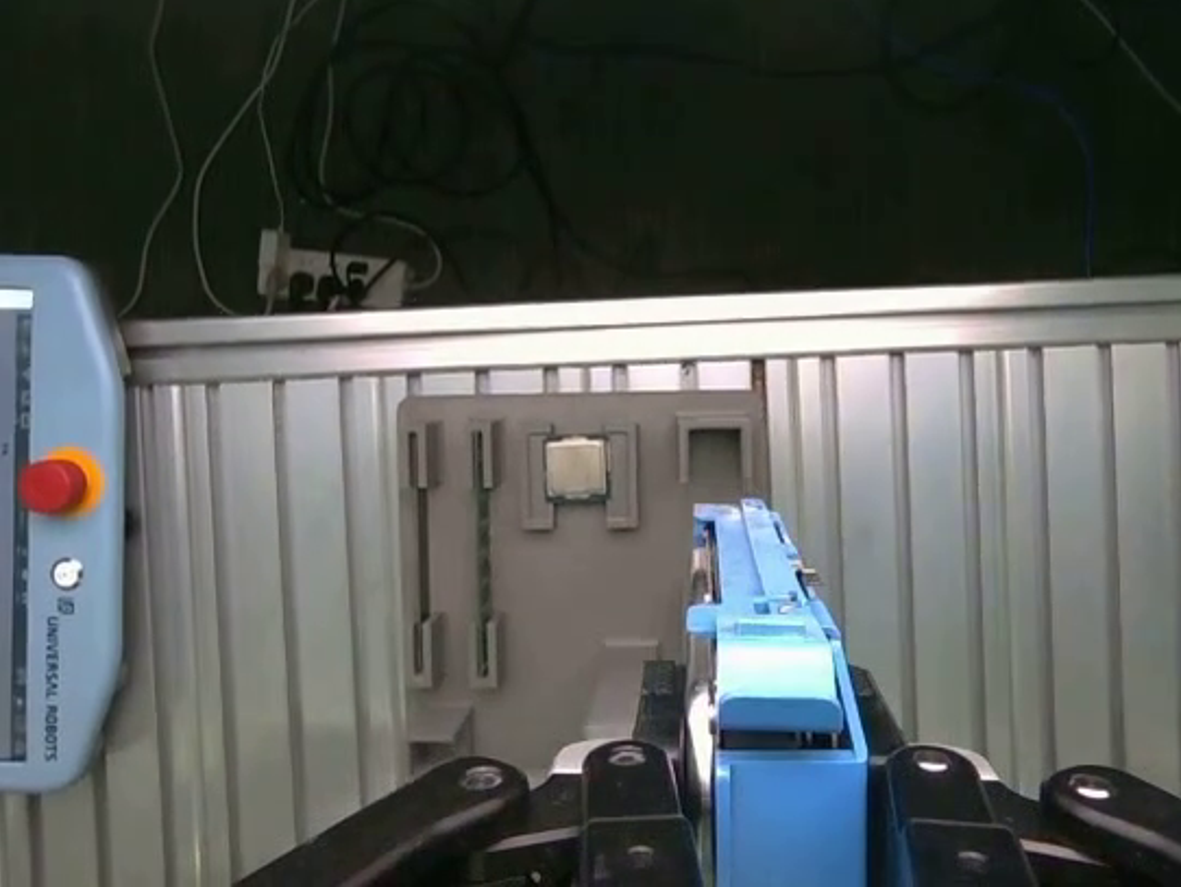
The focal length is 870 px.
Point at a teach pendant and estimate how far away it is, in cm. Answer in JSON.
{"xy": [44, 541], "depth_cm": 46.7}
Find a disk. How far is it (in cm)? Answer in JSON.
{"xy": [772, 681], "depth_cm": 12.3}
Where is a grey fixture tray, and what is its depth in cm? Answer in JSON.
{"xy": [578, 563], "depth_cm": 49.1}
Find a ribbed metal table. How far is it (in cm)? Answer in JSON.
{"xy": [1066, 495], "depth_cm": 49.8}
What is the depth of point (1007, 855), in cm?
9.0
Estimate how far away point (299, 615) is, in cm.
50.3
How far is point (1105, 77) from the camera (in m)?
1.331
